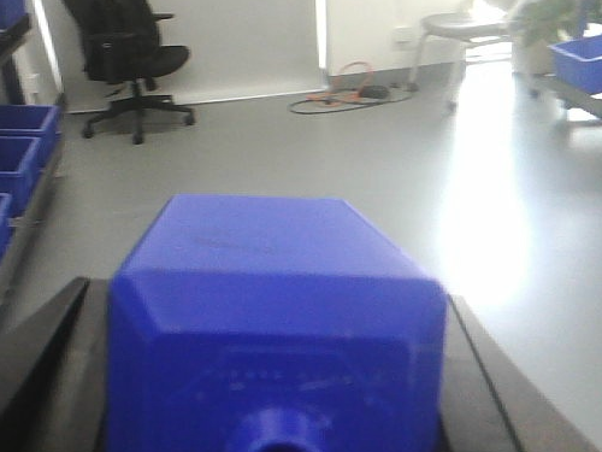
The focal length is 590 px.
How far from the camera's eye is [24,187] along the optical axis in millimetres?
1973

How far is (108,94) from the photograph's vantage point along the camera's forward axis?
11.588ft

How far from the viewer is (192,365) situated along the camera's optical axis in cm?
7.2

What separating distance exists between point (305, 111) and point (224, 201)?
11.146 feet

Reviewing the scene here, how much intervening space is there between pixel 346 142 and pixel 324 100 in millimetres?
698

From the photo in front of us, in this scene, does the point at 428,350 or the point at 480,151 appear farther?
the point at 480,151

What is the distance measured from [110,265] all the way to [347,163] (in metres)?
1.214

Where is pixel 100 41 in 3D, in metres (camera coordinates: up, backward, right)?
(0.951, -2.971, -1.031)

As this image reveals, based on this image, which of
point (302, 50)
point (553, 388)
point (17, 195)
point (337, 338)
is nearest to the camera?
point (337, 338)

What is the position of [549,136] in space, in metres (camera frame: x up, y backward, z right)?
(0.423, -2.904, 1.165)

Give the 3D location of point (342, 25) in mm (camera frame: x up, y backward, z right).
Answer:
(1208, -3582, 250)

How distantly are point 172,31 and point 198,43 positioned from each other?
0.163m

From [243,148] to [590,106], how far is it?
5.248 ft

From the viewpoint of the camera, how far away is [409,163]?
2.737 m

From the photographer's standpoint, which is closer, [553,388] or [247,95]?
[553,388]

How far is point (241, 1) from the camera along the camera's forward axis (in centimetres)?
344.8

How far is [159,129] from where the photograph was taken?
130.80 inches

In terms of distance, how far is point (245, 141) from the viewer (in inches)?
121.35

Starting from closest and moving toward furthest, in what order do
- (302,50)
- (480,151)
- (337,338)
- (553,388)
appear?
1. (337,338)
2. (553,388)
3. (480,151)
4. (302,50)

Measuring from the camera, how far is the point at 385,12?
358.8cm

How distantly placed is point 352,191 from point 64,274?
118.9cm

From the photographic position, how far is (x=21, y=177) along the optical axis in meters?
1.905

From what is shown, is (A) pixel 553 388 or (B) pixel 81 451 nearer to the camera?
(B) pixel 81 451
